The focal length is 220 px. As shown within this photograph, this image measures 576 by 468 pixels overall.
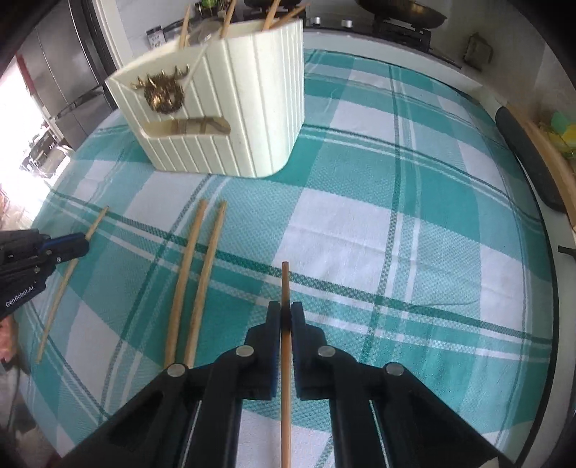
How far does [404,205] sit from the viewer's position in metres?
0.169

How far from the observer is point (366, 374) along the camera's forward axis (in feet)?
0.205

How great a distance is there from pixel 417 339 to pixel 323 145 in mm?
192

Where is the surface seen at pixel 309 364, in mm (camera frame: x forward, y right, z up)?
(68, 9, -39)

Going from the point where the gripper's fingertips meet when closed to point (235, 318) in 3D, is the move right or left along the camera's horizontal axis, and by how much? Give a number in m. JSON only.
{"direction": "left", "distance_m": 0.033}

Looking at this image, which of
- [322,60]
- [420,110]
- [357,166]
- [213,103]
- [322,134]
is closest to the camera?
[213,103]

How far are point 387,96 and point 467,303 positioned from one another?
31.0cm

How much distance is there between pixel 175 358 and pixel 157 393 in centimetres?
9.3

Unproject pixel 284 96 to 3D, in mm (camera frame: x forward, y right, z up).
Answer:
(138, 1, 114)

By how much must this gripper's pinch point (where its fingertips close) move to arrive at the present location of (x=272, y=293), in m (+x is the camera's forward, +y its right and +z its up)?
(0.016, -0.009, 0.007)

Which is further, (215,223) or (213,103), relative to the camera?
(215,223)

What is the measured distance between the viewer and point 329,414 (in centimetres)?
10.8

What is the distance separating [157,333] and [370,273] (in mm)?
161

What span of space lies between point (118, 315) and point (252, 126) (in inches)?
7.21

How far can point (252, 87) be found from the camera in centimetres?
10.9

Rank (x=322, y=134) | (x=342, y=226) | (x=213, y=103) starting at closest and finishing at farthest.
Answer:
1. (x=213, y=103)
2. (x=342, y=226)
3. (x=322, y=134)

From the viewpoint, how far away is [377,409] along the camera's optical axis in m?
0.052

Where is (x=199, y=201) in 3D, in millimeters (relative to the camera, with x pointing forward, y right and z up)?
(183, -74, 42)

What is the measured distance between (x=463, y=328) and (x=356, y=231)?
0.119 m

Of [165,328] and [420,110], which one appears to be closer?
[165,328]

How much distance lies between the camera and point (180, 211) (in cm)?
18.0

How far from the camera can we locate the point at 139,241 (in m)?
0.171

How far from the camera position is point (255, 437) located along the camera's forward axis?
0.103 m

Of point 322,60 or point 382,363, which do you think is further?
point 322,60

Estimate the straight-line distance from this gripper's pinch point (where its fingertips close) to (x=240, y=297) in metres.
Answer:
0.035

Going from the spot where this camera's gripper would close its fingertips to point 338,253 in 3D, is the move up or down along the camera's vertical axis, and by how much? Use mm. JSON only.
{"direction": "up", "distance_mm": 33}

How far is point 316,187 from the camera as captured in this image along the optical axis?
18.1 centimetres
